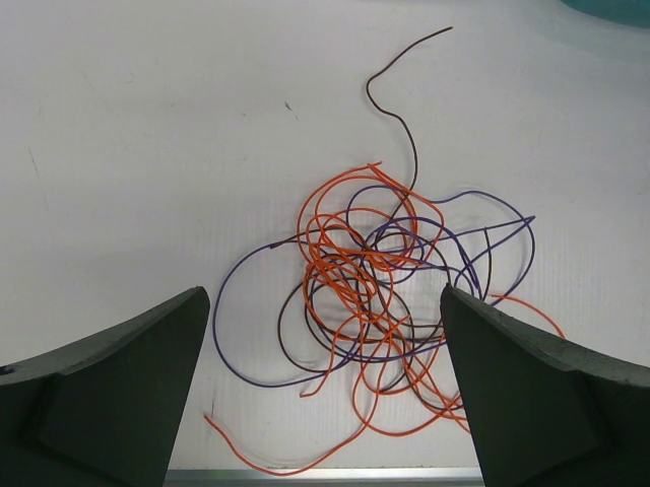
camera to pixel x=612, y=286 distance pls
(A) 53.9 centimetres
(B) 10.7 centimetres
(C) 18.4 centimetres
(D) 31.4 centimetres
Answer: D
What's the 3D distance pixel x=578, y=81 to pixel x=456, y=471?
(A) 32.7 centimetres
(B) 3.5 centimetres
(C) 7.3 centimetres
(D) 15.5 centimetres
Answer: A
From the camera's point of view, is pixel x=562, y=61 more than 10 centimetres away?
(A) Yes
(B) No
Answer: A
Now find how far pixel x=65, y=252 is from pixel x=259, y=435.
(A) 38.3 centimetres
(B) 19.5 centimetres
Answer: B
Pixel x=456, y=471 — depth?
(A) 17.4 centimetres
(B) 30.9 centimetres
Answer: B
Depth estimate for pixel x=65, y=252, please.
(A) 151.6 centimetres
(B) 87.0 centimetres
(C) 28.6 centimetres
(D) 49.9 centimetres
Answer: C
Distance of pixel x=578, y=81 from the lens?
(A) 191.4 centimetres
(B) 56.8 centimetres
(C) 31.0 centimetres
(D) 104.3 centimetres
Answer: C
